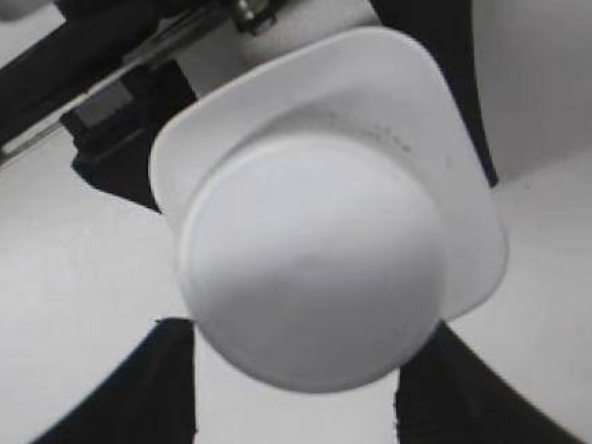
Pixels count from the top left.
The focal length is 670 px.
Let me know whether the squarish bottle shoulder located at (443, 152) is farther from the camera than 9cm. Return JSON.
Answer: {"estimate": true}
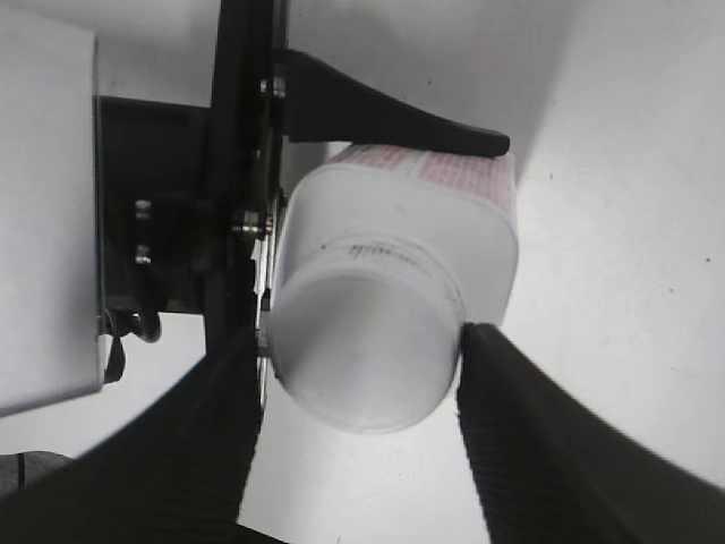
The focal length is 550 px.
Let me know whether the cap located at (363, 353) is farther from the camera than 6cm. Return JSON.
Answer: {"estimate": true}
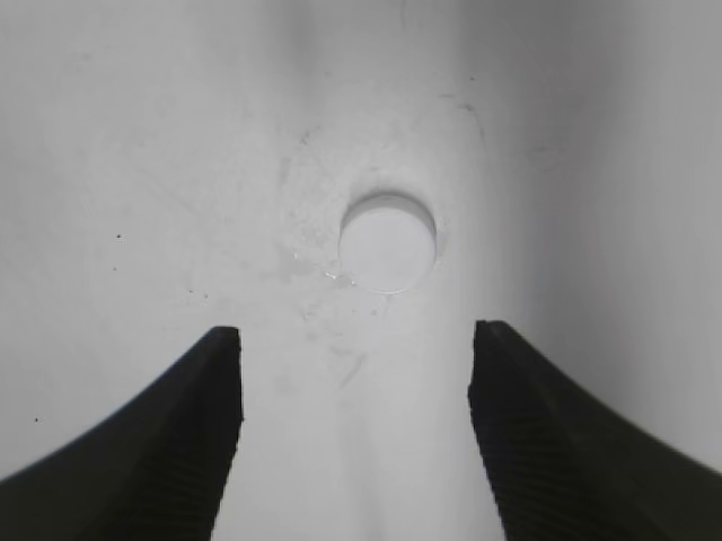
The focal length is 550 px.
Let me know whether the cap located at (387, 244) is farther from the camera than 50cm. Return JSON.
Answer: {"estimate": false}
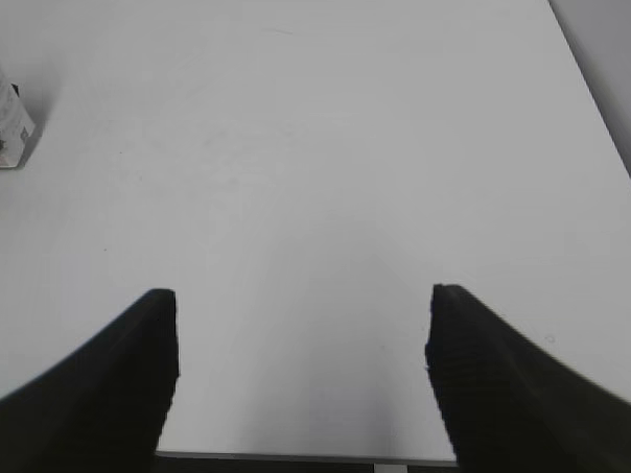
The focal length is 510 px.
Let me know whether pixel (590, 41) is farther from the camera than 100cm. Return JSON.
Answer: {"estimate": false}
